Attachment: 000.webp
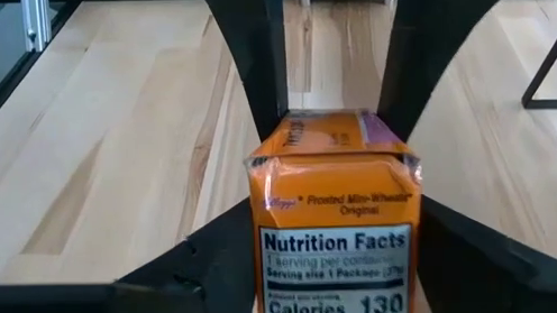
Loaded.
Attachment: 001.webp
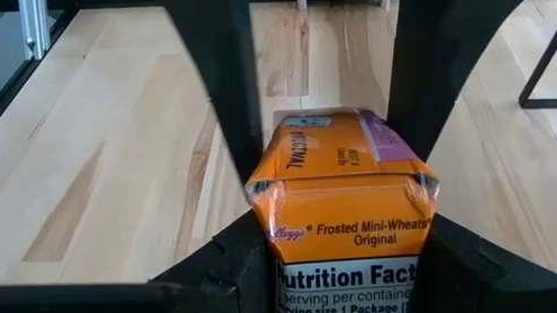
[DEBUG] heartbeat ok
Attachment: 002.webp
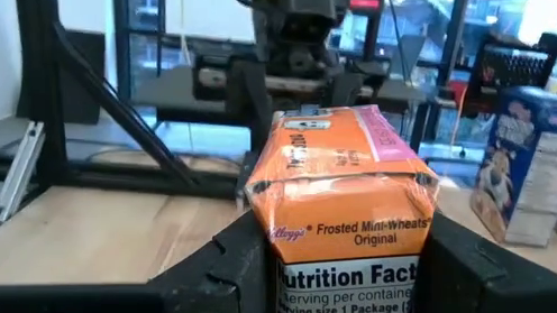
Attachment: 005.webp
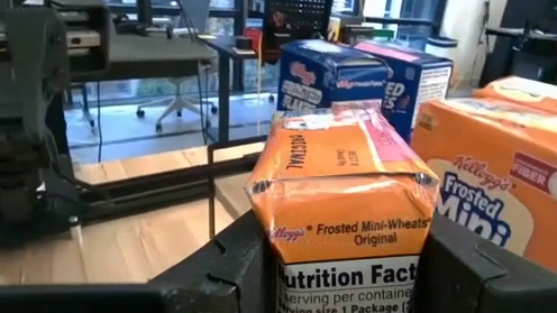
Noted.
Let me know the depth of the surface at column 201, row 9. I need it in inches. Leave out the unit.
119.0
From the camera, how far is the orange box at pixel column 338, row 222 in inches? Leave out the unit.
3.0
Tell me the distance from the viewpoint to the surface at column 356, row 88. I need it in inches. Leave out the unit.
8.3
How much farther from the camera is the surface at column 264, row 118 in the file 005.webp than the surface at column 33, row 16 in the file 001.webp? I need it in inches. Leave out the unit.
111.5
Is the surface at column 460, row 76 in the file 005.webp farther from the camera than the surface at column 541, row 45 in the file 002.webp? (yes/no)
Yes
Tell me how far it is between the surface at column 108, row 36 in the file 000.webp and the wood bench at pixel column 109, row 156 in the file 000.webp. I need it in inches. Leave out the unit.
7.7
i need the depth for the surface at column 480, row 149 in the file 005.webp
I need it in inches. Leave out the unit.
5.0
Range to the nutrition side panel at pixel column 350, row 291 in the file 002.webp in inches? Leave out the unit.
3.0
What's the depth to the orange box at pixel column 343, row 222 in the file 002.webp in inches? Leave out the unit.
3.0
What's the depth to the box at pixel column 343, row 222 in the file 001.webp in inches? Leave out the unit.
3.0
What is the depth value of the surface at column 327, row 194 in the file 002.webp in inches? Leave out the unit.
3.0
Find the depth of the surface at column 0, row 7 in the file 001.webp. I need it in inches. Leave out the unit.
20.7
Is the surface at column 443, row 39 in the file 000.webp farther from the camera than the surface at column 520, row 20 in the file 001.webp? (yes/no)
No
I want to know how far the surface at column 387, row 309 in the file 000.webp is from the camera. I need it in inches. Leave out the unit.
3.4
